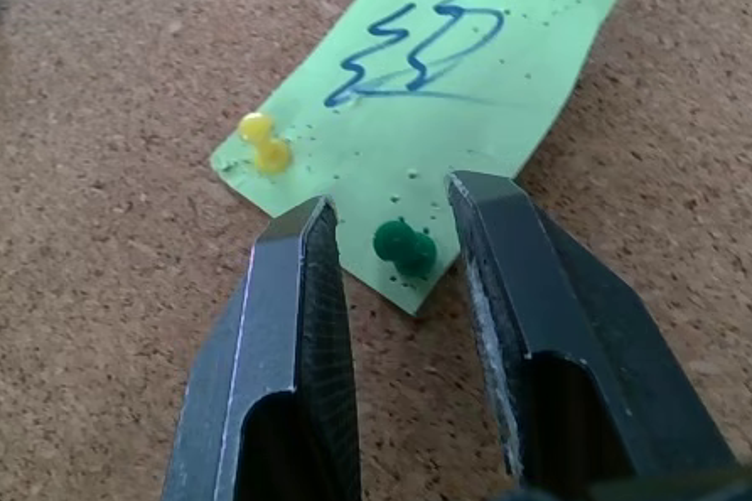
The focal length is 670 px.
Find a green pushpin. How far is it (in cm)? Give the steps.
Pixel: (403, 248)
Endpoints: (375, 231), (433, 265)
Size in pixels = √((433 - 375)² + (265 - 231)²) = 67 px
Physical size ≈ 1.2 cm
Depth = focal length · physical size / size in pixels = 670 · 1.2 / 67 = 12.0 cm
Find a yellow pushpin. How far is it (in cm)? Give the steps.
Pixel: (263, 144)
Endpoints: (248, 116), (282, 172)
Size in pixels = √((282 - 248)² + (172 - 116)²) = 66 px
Physical size ≈ 1.3 cm
Depth = focal length · physical size / size in pixels = 670 · 1.3 / 66 = 13.2 cm
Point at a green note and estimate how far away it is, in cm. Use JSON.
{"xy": [445, 85], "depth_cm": 13.9}
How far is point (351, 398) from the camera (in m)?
0.084
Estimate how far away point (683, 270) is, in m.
0.119
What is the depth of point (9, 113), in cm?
15.3
